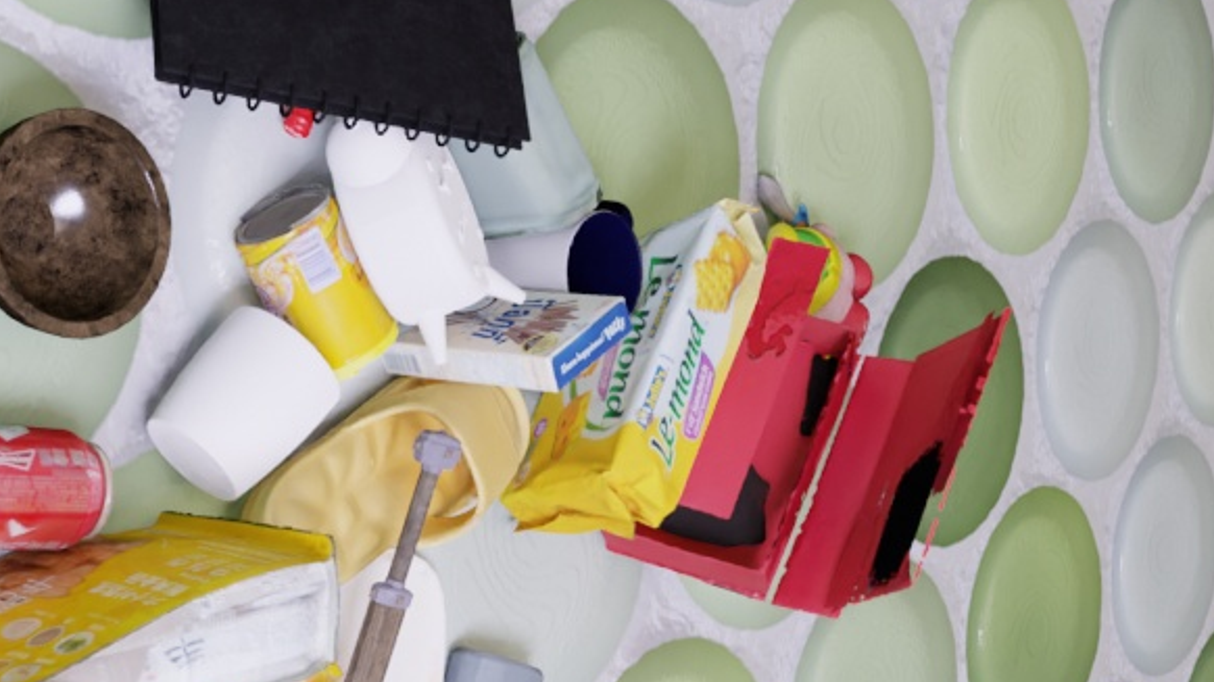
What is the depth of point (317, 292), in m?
1.122
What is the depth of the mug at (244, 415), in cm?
112.8
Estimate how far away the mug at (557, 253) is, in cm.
128.7
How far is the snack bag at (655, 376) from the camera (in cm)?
129.7
